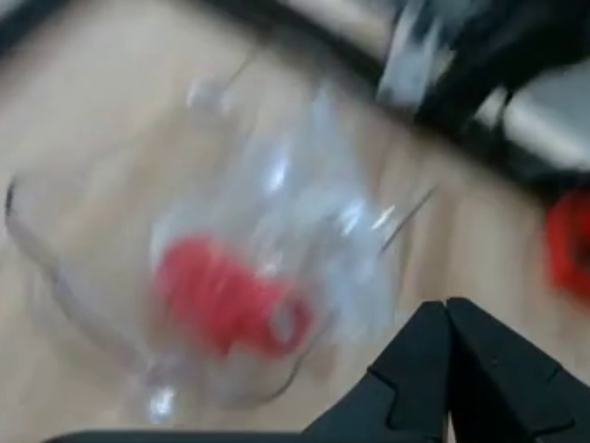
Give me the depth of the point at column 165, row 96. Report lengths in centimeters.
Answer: 51.2 centimeters
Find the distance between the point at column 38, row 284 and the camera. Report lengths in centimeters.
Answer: 38.4 centimeters
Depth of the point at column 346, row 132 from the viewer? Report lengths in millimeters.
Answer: 576 millimeters
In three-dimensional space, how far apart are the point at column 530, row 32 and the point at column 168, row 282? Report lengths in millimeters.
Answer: 289 millimeters
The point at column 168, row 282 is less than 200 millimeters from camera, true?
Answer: no
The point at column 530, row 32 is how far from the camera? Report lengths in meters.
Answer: 0.300 meters
